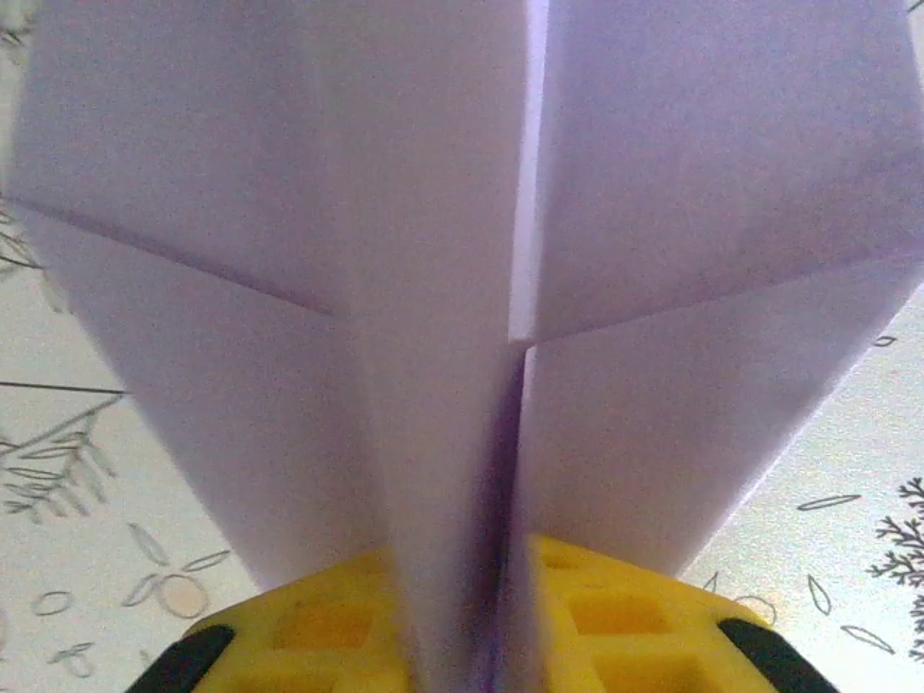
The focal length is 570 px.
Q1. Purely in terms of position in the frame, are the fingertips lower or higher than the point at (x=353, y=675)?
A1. higher

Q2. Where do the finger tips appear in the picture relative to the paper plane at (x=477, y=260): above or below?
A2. below

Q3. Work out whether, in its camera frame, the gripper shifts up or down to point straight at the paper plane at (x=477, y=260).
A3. up

